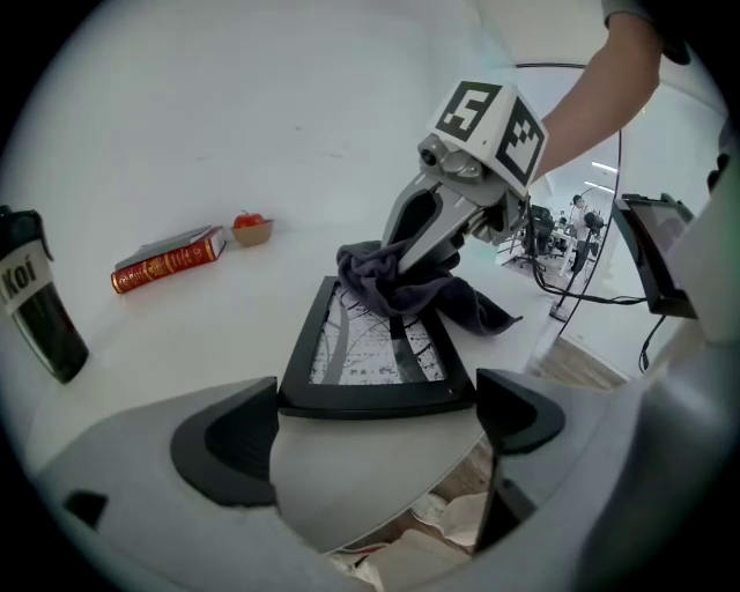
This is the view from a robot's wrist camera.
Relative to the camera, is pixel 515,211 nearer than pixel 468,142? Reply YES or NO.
NO
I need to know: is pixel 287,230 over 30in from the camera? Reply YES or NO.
NO
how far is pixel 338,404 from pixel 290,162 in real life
24.2in
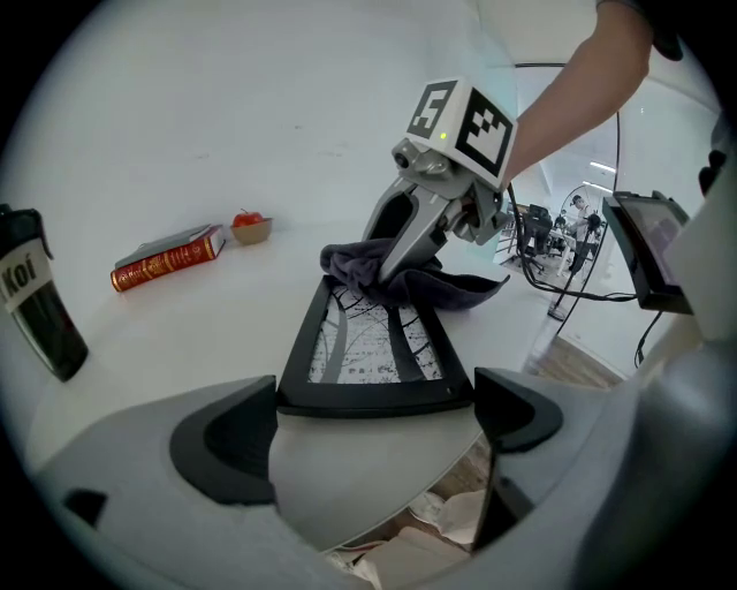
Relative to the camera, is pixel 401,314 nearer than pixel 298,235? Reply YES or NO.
YES
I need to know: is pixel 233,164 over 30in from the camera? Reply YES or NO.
NO
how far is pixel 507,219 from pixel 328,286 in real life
8.8in
